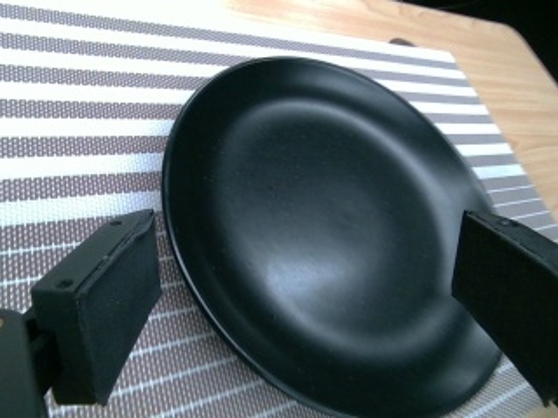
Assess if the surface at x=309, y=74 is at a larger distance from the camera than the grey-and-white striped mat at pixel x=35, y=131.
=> Yes
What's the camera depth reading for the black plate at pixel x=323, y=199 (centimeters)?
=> Approx. 23 cm
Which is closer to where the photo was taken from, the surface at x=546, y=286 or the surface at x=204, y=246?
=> The surface at x=546, y=286
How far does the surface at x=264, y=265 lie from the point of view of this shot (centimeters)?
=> Approx. 19 cm
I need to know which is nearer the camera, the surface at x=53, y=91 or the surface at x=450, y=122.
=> The surface at x=53, y=91
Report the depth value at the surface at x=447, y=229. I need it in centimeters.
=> Approx. 25 cm
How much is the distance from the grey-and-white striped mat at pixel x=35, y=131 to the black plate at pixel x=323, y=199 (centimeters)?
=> Approx. 15 cm
